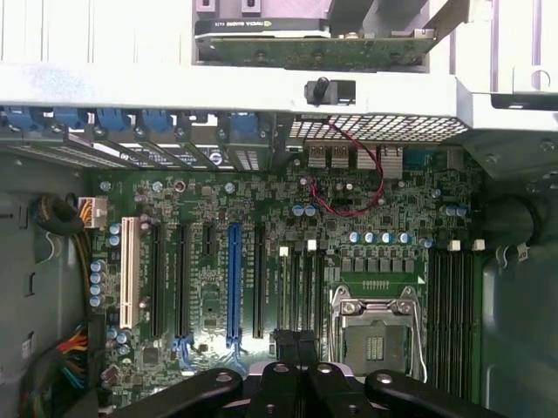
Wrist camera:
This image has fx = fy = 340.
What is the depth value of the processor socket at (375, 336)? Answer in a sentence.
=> Looking through the camera, the processor socket at (375, 336) is about 0.28 m away.
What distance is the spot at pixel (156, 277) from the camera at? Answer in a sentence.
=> From the look of it, the spot at pixel (156, 277) is 0.27 m from the camera.
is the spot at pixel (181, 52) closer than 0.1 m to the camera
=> No
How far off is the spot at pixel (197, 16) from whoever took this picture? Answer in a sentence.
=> The spot at pixel (197, 16) lies at roughly 0.28 m from the camera.
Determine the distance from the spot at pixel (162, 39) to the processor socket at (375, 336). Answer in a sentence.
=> Taking depth into account, the spot at pixel (162, 39) and the processor socket at (375, 336) are 0.31 m apart.
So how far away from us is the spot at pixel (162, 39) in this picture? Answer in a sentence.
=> The distance between the camera and the spot at pixel (162, 39) comes out to 0.30 m.
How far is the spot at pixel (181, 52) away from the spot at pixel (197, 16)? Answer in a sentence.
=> Between the spot at pixel (181, 52) and the spot at pixel (197, 16), the distance is 0.03 m.
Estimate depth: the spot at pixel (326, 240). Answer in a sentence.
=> The spot at pixel (326, 240) sits 0.26 m from the camera.
